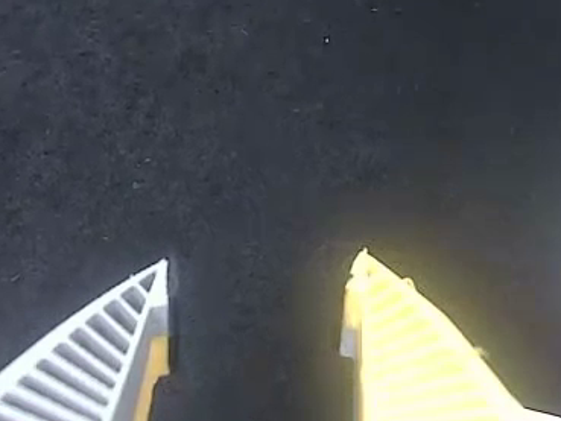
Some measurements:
What's the range from the camera to the spot at (x=43, y=398)?
~93 mm
Where along the depth axis is the spot at (x=333, y=113), counting from the camera?
~223 mm
what depth is the spot at (x=145, y=292) at
~122 mm
Looking at this photo, what's the depth of the spot at (x=158, y=187)?
~201 mm
Quick one: depth of the spot at (x=453, y=177)?
~227 mm
How far is it from the spot at (x=145, y=292) over to the spot at (x=43, y=398)?
~32 mm
